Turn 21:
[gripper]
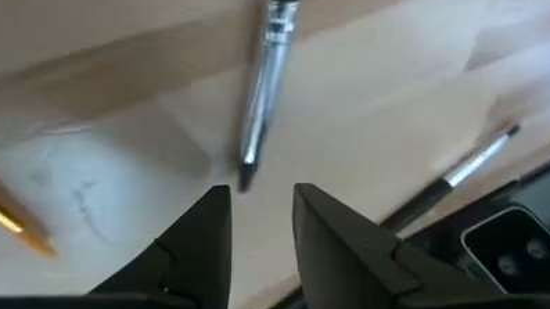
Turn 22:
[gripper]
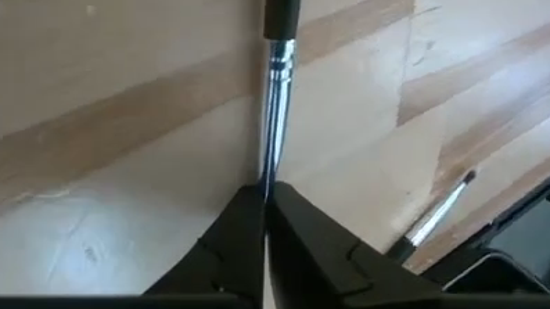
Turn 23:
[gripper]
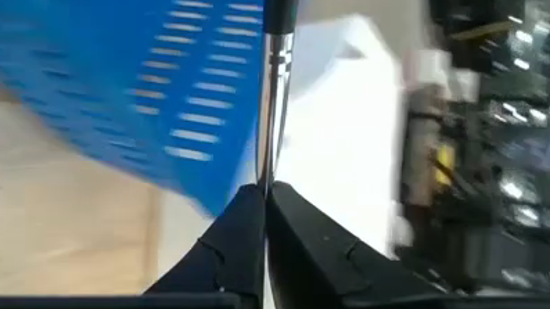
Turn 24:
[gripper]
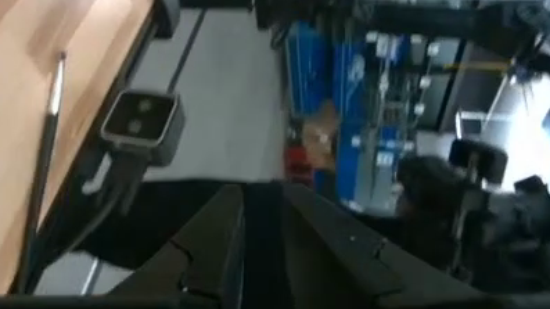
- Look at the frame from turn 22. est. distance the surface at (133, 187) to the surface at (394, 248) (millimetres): 106
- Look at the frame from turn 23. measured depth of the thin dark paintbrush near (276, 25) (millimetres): 87
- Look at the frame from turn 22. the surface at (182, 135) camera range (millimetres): 83
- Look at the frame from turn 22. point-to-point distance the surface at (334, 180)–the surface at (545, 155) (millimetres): 134
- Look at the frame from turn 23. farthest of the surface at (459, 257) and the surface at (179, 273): surface at (459, 257)
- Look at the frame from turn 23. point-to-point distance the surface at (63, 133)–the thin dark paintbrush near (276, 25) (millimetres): 87
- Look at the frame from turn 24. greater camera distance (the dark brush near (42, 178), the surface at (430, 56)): surface at (430, 56)
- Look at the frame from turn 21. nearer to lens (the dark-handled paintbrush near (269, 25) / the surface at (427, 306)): surface at (427, 306)
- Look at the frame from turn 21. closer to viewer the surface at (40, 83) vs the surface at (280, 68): surface at (40, 83)
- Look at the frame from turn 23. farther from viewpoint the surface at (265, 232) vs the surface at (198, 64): surface at (198, 64)
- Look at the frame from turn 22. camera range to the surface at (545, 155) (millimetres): 207
